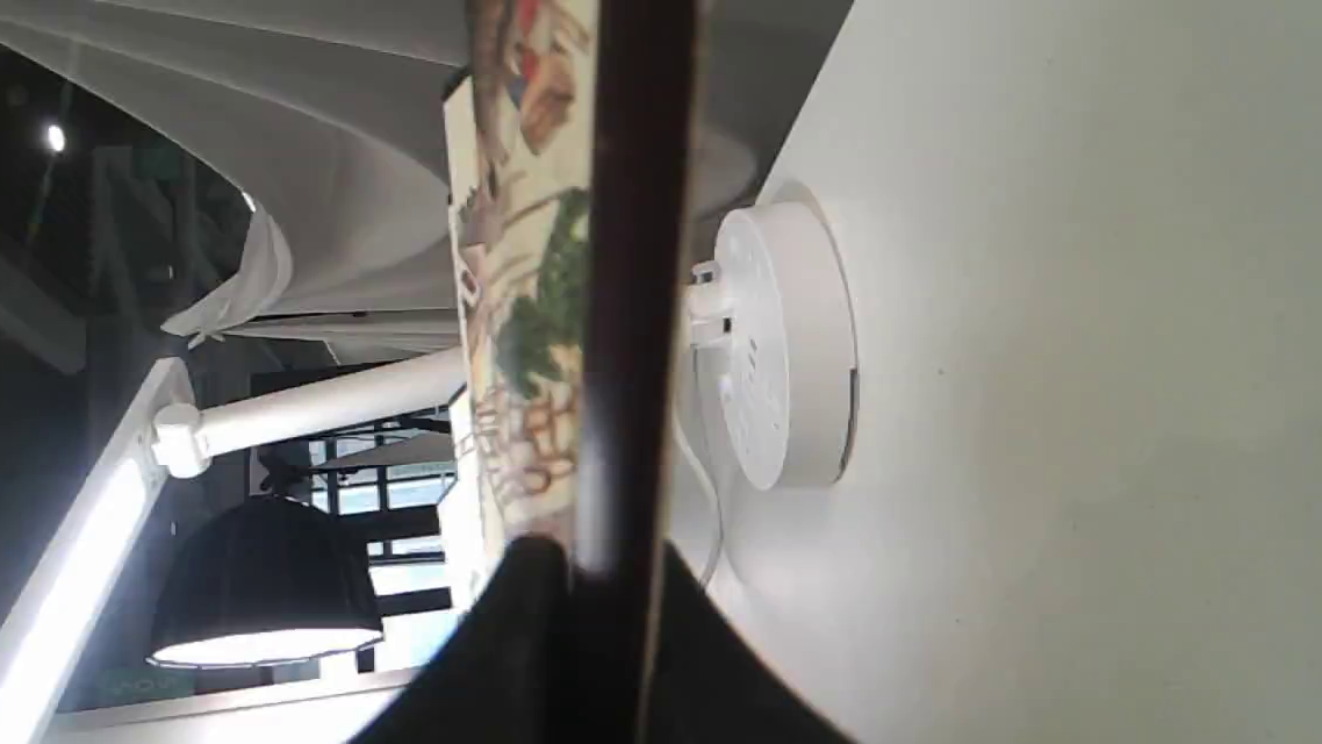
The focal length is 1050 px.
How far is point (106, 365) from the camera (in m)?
4.995
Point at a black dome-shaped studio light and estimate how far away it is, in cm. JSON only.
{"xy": [266, 602], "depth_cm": 330.2}
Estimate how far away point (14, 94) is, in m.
4.454
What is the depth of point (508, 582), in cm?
10.2
